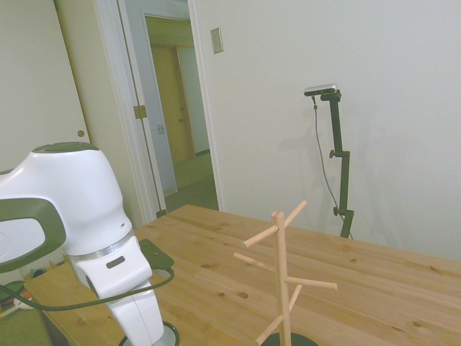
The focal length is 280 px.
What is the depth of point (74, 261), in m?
0.353
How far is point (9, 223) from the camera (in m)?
0.295
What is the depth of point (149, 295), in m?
0.342
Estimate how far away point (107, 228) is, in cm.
35.5
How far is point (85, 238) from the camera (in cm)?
34.4
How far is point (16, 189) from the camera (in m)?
0.311
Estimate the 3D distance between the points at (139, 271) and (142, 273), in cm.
0.5
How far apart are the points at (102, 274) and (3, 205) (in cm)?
12.7
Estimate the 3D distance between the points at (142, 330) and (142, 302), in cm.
3.2
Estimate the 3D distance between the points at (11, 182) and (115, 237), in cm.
12.8
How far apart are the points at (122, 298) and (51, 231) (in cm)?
11.0
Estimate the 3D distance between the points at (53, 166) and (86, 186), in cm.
3.9
